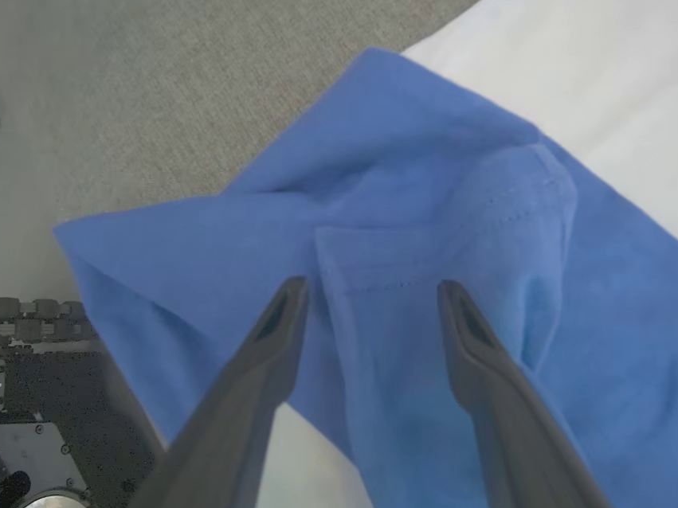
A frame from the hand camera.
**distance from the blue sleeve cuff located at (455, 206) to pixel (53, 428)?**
Somewhere around 51.3 centimetres.

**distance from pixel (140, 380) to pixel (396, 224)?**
Somewhere around 10.7 centimetres.

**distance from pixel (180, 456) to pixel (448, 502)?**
Somewhere around 9.4 centimetres.

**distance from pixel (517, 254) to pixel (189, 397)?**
Somewhere around 11.9 centimetres.

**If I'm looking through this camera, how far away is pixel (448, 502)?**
Close to 12.0 centimetres.

